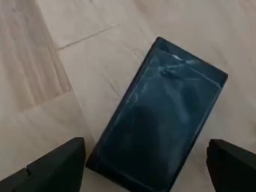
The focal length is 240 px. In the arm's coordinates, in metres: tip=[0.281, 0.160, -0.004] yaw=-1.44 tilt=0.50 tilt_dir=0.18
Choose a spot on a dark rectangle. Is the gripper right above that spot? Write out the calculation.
Dark rectangle: pixel (159, 119)
Where the gripper would land: (144, 146)
Error right in the image: about 0.005 m
Error up in the image: about 0.012 m
Image right, in the arm's axes = (cos(yaw), sin(yaw)) = (cos(-1.44), sin(-1.44)) = (0.130, -0.991)
Image up, in the arm's axes = (-sin(yaw), cos(yaw)) = (0.991, 0.130)
Move = error right * image right + error up * image up = 0.005 * (0.130, -0.991) + 0.012 * (0.991, 0.130) = (0.013, -0.003) m
Goal = tip + move = (0.281, 0.160) + (0.013, -0.003) = (0.294, 0.157) m
Distance to move = sqrt(0.013^2 + (-0.003)^2) = 0.013 m
Lined up (within 0.02 m)? 0.013 < 0.02, so yes
